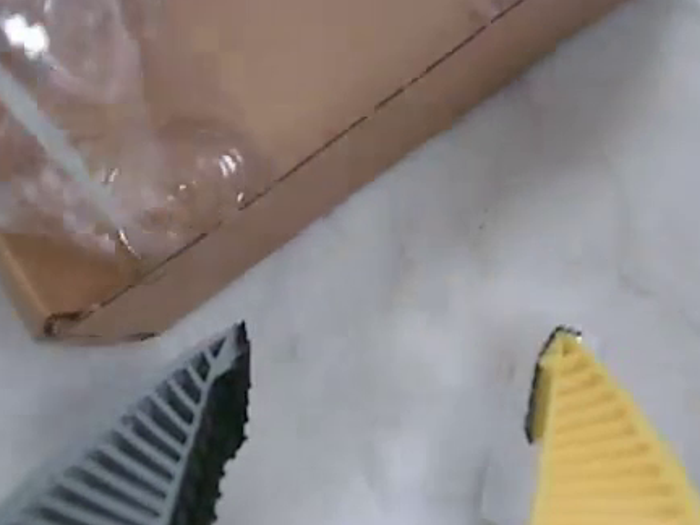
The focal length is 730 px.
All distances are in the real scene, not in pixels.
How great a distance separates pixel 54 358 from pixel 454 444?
0.356ft

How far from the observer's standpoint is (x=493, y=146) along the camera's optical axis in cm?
17.7

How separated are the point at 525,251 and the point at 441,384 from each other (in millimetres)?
37

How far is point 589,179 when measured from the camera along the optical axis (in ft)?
0.56

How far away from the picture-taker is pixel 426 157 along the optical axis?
18.0 cm

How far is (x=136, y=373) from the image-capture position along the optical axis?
0.627 feet

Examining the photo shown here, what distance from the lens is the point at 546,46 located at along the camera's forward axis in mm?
174

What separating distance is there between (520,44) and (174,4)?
0.10 metres

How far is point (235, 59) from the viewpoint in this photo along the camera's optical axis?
7.79 inches

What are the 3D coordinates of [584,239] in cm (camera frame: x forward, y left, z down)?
(17.1, -5.3, -0.5)

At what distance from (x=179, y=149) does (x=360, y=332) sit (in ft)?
0.22

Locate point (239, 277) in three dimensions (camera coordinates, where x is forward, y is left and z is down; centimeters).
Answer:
(18.8, 2.9, 0.4)

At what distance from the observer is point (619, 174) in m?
0.17

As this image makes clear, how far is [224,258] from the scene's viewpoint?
166 mm

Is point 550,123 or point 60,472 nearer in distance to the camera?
point 60,472

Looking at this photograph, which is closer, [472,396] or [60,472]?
[60,472]

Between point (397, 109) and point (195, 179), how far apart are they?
0.06 m

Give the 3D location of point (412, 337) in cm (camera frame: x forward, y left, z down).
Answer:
(18.0, -1.5, 1.8)

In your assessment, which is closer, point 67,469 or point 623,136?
point 67,469

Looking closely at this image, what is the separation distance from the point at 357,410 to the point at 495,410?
3.3 centimetres

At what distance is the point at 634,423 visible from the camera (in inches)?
4.08
